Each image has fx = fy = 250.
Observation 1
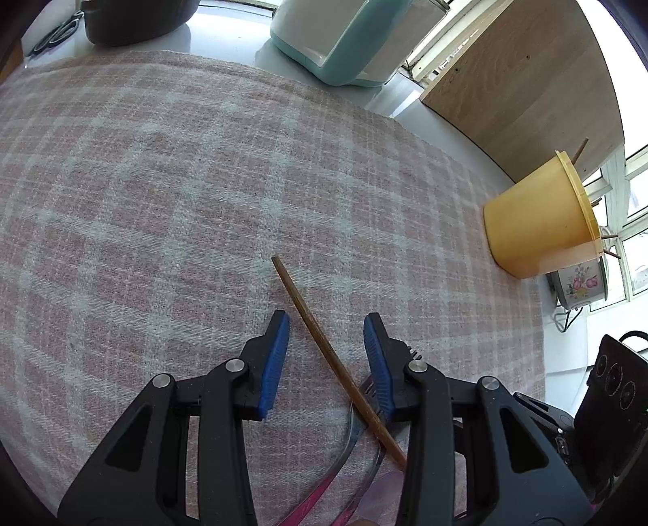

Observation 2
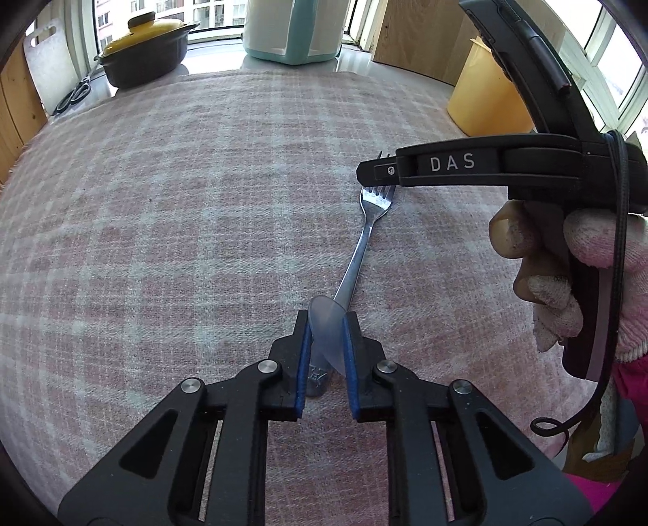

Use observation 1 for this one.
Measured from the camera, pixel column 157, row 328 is 3.8 inches away.
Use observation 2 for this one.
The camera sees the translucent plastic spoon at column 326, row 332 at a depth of 4.8 inches.
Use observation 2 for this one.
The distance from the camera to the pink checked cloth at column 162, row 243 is 5.3 inches.
